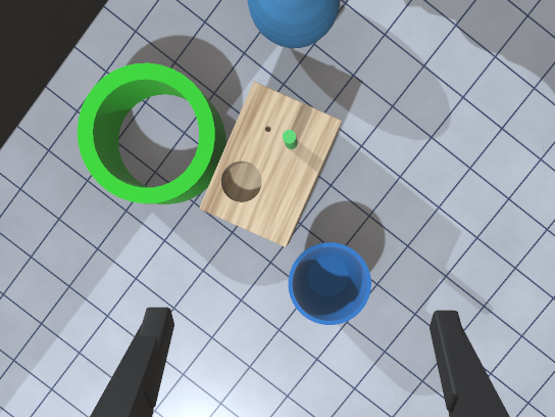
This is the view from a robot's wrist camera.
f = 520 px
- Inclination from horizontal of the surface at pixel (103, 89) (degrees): 1°
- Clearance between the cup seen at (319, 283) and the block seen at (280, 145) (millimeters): 11 mm
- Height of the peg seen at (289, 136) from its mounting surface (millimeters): 31 mm
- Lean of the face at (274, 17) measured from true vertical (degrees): 41°
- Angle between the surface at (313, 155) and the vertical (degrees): 90°
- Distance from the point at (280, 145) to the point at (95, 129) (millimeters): 135 mm
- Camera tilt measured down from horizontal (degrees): 86°
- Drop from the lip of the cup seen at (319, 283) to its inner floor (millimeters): 44 mm
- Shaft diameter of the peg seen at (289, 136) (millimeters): 9 mm
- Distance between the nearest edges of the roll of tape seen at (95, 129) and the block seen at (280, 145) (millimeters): 8 mm
